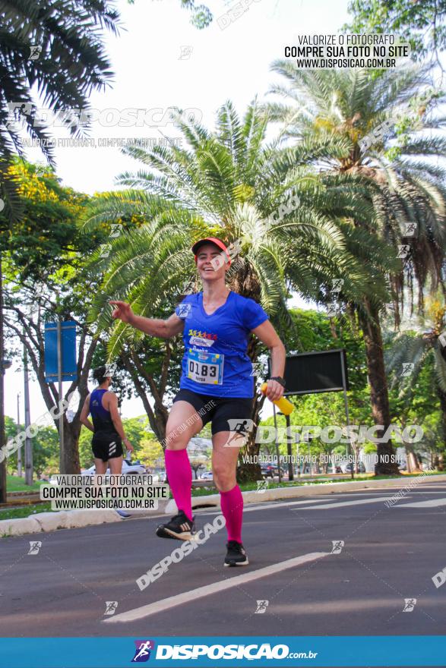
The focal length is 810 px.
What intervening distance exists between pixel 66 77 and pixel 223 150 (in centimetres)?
750

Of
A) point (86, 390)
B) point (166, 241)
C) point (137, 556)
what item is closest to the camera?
point (137, 556)

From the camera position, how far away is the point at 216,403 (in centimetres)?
513

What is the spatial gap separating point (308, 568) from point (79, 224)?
51.0 ft

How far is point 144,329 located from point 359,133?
18925mm

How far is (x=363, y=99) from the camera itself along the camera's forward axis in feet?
74.2

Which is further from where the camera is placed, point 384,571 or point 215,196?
point 215,196

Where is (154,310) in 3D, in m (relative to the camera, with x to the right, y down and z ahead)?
(-1.66, -0.56, 19.59)

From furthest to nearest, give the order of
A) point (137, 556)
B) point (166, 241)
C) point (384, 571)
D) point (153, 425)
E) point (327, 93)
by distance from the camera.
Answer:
point (153, 425) > point (327, 93) > point (166, 241) > point (137, 556) > point (384, 571)

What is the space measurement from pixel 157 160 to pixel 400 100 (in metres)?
7.92

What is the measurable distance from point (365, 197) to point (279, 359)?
17864 millimetres

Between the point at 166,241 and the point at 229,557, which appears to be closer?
the point at 229,557

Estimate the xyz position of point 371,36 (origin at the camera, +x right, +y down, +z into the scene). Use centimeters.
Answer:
(213, -426, 1152)

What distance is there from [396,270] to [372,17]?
8598 millimetres

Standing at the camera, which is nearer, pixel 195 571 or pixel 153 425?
pixel 195 571

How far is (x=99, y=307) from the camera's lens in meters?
17.8

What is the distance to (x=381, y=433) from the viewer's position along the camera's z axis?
23.5m

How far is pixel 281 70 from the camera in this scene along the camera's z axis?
79.6 ft

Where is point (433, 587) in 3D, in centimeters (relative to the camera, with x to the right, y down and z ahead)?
(106, 128, 405)

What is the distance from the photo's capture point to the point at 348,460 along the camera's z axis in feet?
199

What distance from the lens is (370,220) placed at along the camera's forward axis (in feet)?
62.8

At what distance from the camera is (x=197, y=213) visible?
19.0 m

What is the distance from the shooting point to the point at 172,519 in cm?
480
